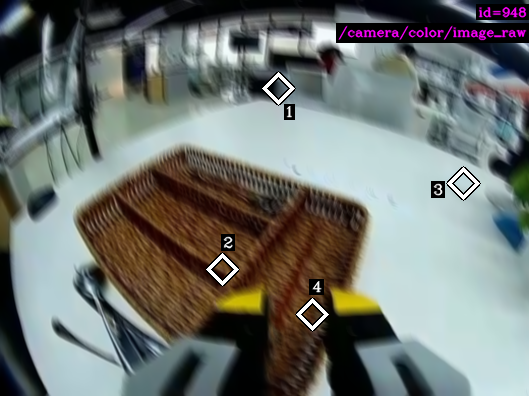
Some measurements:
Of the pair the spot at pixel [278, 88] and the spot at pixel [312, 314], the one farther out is the spot at pixel [278, 88].
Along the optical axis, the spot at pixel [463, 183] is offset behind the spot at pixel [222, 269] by 0.261 meters.
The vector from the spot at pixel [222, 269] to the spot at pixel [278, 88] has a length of 4.603 meters.
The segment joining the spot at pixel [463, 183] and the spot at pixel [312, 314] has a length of 0.646 meters.
